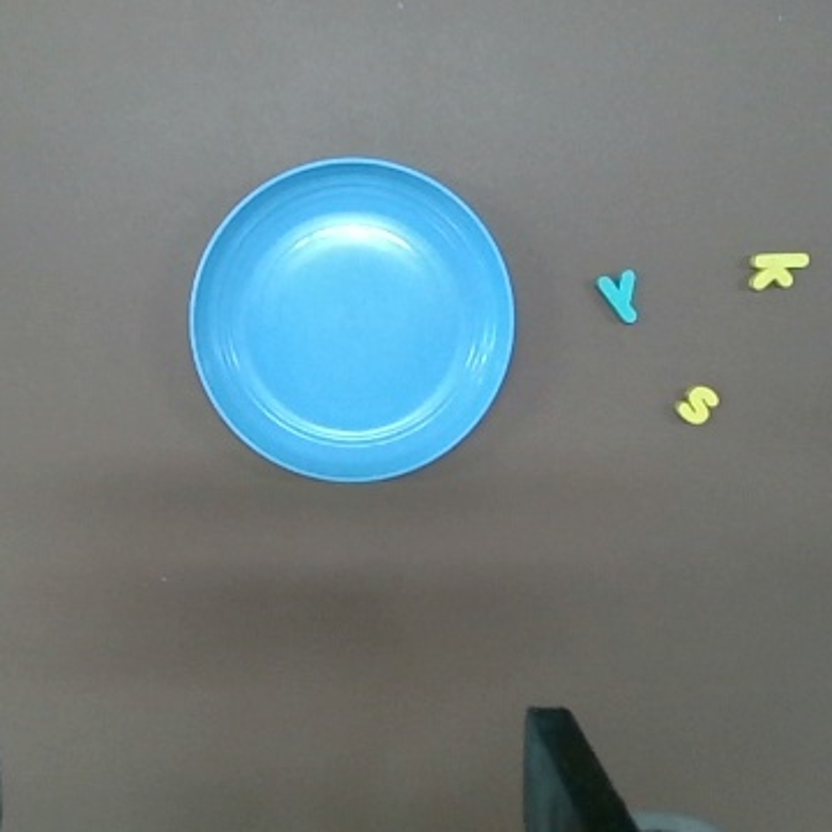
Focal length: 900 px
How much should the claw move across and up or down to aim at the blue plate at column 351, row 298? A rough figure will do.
1 inch to the right, then 3 inches up
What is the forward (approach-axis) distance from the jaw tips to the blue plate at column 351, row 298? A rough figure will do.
16 inches
